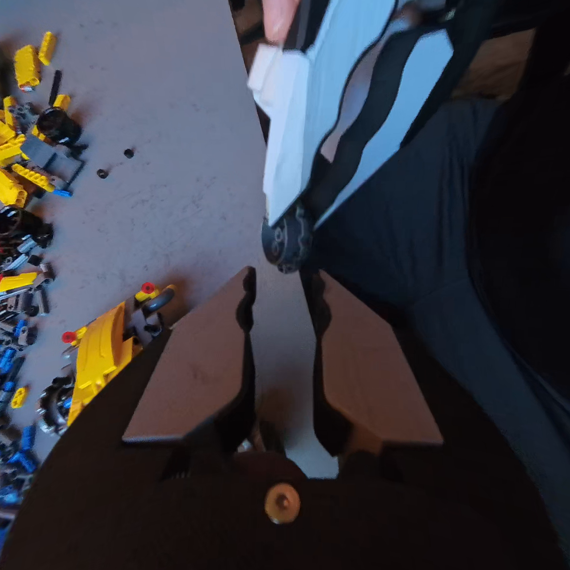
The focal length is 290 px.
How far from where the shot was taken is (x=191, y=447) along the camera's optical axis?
2.43 inches

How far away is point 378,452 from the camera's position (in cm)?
6.1

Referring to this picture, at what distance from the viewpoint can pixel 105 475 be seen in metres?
0.055

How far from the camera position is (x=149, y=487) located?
5.3 cm

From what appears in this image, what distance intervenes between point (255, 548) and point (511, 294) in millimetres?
272

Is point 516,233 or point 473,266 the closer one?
point 516,233

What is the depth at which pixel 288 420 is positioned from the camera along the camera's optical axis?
0.183 meters

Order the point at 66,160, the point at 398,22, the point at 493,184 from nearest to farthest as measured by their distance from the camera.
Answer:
the point at 398,22 → the point at 493,184 → the point at 66,160

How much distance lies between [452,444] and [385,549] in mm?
28

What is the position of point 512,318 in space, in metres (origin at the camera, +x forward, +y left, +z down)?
(0.240, -0.187, 0.028)

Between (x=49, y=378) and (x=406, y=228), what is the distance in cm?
35.3

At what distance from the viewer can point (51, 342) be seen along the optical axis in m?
0.238

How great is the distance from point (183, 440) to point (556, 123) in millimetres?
299

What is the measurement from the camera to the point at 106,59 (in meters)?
0.327

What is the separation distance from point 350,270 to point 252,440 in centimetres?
27.8

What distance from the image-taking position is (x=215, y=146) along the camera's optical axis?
10.25 inches

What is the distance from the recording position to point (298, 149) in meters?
0.120

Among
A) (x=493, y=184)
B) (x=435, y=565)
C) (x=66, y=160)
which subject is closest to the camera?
(x=435, y=565)

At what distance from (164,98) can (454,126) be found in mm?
292

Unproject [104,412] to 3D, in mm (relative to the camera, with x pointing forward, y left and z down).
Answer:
(67, 42, 30)

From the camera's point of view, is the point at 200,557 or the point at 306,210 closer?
the point at 200,557

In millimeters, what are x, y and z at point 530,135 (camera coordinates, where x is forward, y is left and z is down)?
(236, -193, -117)
